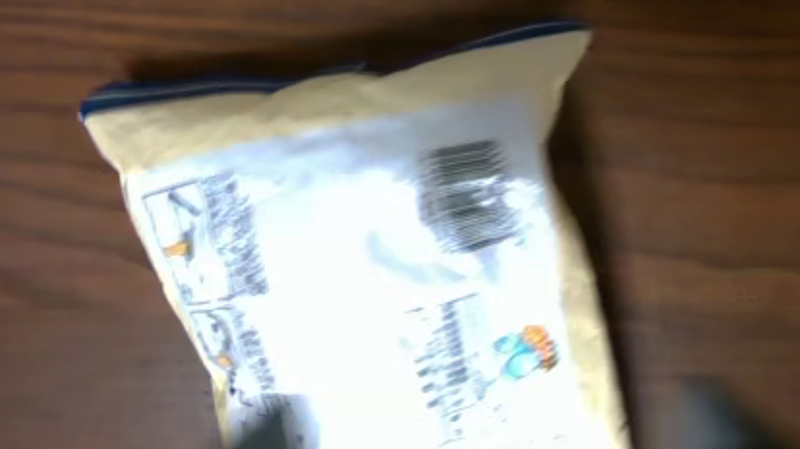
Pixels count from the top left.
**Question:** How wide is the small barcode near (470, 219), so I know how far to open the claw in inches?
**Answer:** 0.7

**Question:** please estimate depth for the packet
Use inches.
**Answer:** 6.0

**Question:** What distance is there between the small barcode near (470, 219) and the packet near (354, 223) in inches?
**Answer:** 1.1

